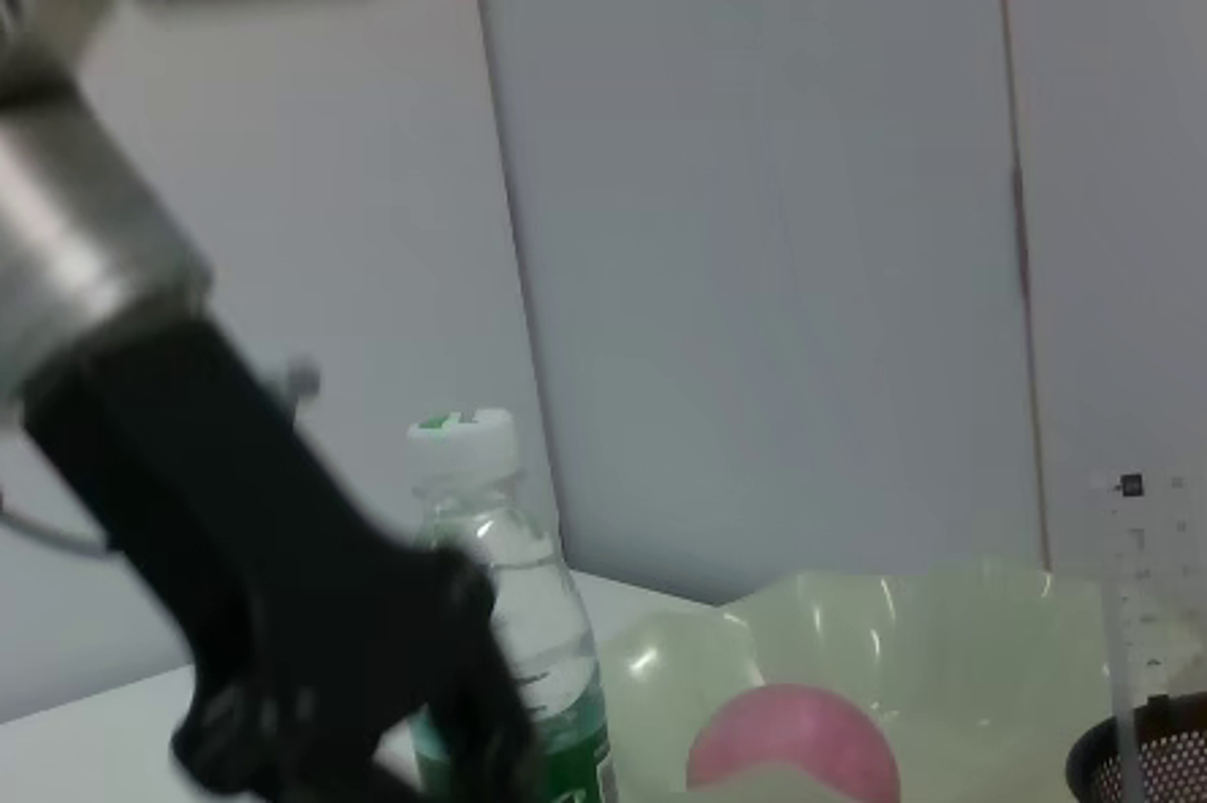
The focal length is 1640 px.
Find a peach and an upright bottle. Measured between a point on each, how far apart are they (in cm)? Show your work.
Peach: at (796, 755), depth ≈ 51.9 cm
Upright bottle: at (524, 733), depth ≈ 38.2 cm
Difference across the image ≈ 9.9 cm
Depth difference = 51.9 - 38.2 = 13.7 cm
Straight-line distance = √(difference across the image² + depth difference²) = √(9.9² + 13.7²) = 16.9 cm
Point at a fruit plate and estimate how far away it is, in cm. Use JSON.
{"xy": [961, 652], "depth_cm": 63.1}
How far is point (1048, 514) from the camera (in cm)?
65.1
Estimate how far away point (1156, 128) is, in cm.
55.7
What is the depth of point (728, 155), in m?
0.767
